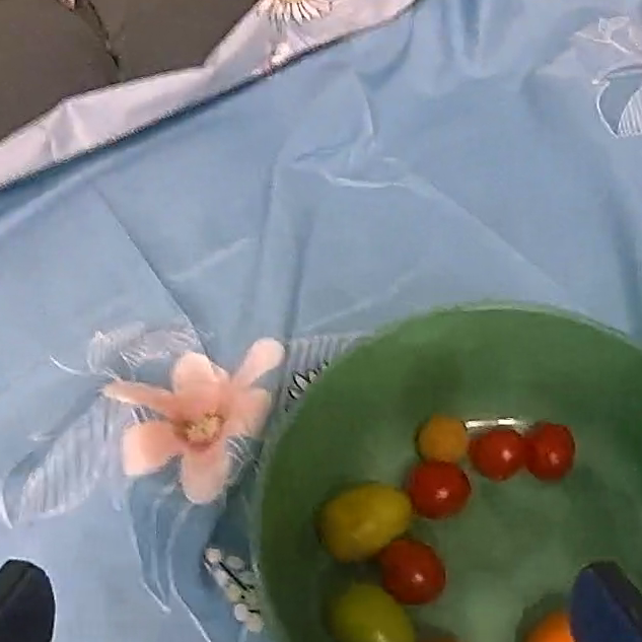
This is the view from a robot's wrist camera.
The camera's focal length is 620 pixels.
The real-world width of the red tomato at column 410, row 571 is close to 0.03 meters.
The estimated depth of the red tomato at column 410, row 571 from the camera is 0.27 meters.
